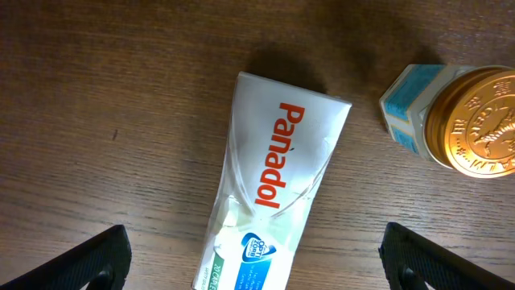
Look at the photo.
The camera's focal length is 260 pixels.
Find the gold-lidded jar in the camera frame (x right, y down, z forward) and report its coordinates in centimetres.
(7.3, -0.7, 9.0)
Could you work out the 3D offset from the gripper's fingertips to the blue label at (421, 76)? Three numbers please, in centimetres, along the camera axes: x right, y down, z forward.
(7.4, -6.5, 2.1)
